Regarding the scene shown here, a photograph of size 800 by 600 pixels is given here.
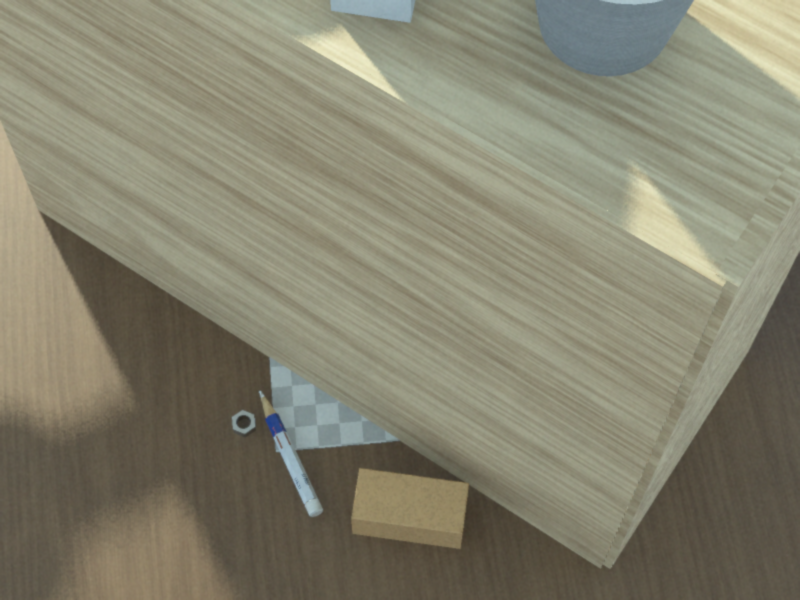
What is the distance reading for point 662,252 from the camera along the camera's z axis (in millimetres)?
726

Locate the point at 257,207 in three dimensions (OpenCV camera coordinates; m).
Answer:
(-0.086, -0.056, 0.977)

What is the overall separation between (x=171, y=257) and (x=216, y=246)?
3.41 inches

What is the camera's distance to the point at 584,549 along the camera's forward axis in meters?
1.126

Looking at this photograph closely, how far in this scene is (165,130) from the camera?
0.966m

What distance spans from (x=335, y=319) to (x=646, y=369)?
0.913 feet

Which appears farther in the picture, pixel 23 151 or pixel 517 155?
pixel 23 151

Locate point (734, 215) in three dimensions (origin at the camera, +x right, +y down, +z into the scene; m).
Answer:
(0.152, -0.038, 0.733)

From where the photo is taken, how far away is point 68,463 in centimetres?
116.9

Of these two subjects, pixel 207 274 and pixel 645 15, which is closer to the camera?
pixel 645 15

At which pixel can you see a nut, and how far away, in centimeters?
(240, 417), 118.0 centimeters

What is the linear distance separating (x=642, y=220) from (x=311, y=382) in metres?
0.503

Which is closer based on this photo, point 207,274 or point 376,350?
point 376,350

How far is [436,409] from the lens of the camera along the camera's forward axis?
3.531 ft

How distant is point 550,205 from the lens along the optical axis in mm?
753

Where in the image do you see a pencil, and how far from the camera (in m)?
[291,459], 1.160 m

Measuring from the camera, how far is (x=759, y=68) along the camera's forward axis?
0.767m

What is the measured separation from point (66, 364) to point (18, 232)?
0.394 feet

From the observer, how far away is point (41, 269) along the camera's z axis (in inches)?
48.63
